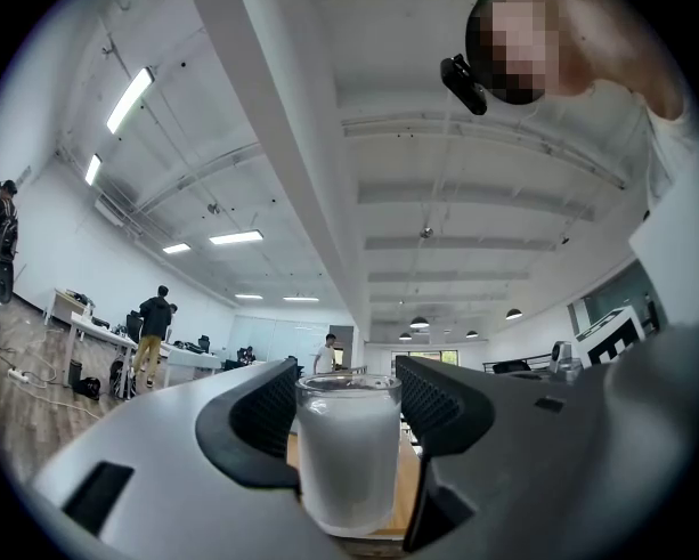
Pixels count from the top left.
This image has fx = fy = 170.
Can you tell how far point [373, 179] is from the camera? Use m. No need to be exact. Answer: 2.6
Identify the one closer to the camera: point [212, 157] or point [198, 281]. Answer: point [212, 157]
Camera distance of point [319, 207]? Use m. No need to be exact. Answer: 1.2
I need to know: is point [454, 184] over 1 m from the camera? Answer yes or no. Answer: yes
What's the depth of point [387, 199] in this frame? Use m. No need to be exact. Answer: 2.7
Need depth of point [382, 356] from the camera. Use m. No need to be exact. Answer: 7.9
